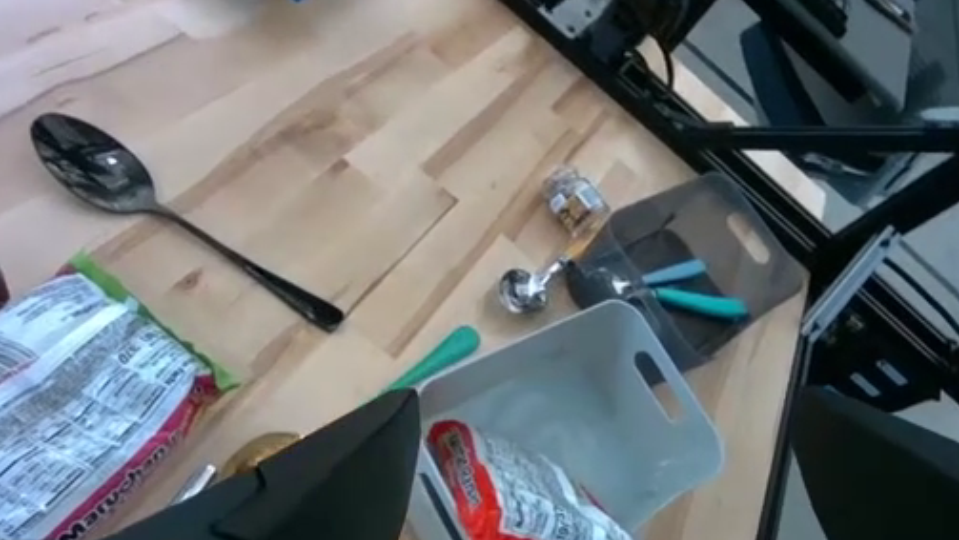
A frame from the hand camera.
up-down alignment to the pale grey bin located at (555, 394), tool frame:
0.167 m down
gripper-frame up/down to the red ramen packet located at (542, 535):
0.151 m down
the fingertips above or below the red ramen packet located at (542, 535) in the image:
above
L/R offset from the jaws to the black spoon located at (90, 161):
0.277 m left
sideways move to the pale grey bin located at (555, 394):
0.007 m left
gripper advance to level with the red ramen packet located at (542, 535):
0.145 m
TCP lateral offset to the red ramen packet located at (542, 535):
0.015 m left
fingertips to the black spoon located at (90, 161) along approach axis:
0.263 m
